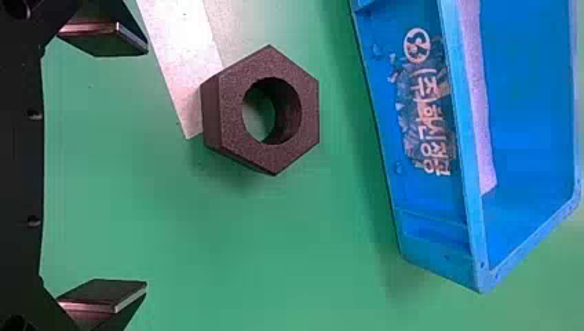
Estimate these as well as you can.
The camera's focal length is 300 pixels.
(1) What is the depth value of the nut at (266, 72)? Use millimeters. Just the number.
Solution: 220
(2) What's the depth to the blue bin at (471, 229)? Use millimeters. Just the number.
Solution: 273
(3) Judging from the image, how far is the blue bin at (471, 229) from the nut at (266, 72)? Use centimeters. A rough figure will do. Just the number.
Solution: 23
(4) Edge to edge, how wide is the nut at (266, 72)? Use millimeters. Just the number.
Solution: 95
